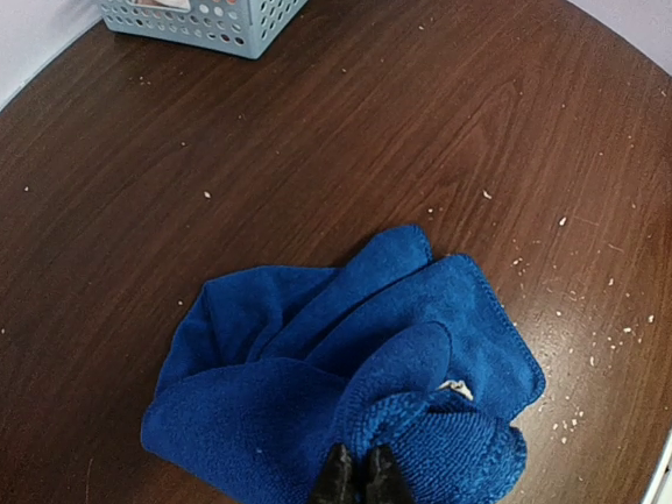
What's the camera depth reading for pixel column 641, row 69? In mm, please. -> 362 mm
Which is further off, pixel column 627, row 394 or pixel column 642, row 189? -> pixel column 642, row 189
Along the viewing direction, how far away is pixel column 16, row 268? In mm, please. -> 244 mm
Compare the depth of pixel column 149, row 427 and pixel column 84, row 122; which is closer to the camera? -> pixel column 149, row 427
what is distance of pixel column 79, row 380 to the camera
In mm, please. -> 220 mm
